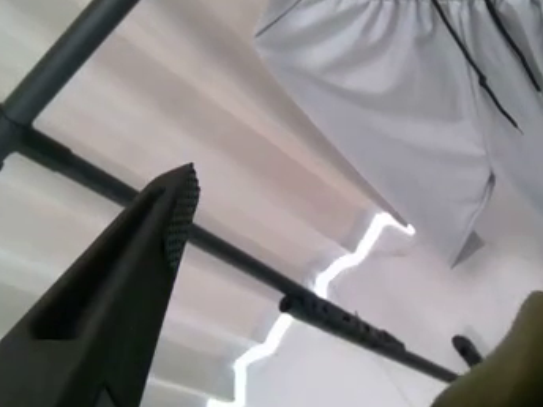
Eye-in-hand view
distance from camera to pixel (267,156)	131.9 cm
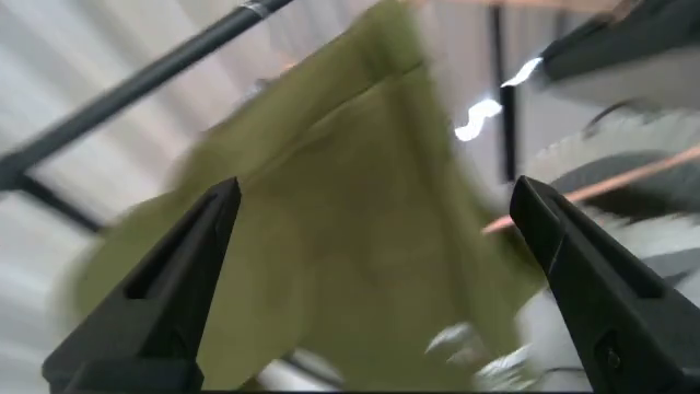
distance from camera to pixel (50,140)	38.6 cm
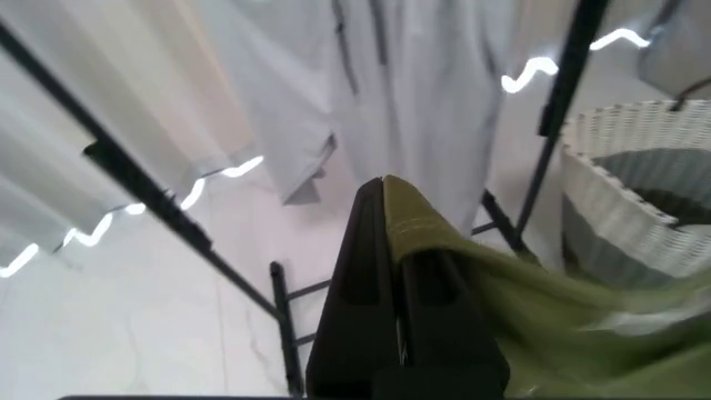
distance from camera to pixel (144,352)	108.4 cm
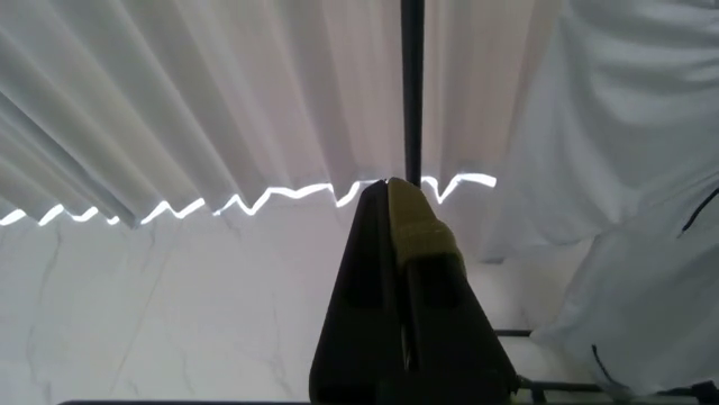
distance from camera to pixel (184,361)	119.2 cm
